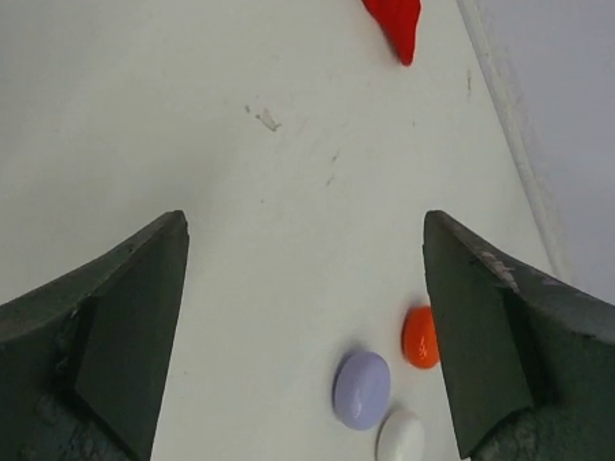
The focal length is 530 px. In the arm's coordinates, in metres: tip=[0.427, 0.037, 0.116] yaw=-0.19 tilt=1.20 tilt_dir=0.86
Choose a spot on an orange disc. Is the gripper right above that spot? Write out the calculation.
Orange disc: pixel (417, 336)
Going straight down, the gripper lands at: (97, 213)
Error right in the picture ≈ 0.258 m
Error up in the picture ≈ -0.104 m
Picture right, in the arm's axes = (cos(yaw), sin(yaw)) = (cos(-0.19), sin(-0.19)) = (0.982, -0.189)
Picture up, in the arm's axes = (-sin(yaw), cos(yaw)) = (0.189, 0.982)
Move = error right × picture right + error up × picture up = 0.258 × (0.982, -0.189) + (-0.104) × (0.189, 0.982) = (0.234, -0.151) m
Target = tip + move = (0.427, 0.037) + (0.234, -0.151) = (0.661, -0.114) m
Distance to move = √(0.234² + (-0.151)²) = 0.278 m
Lined up (within 0.02 m)? 0.278 ≥ 0.02, so no
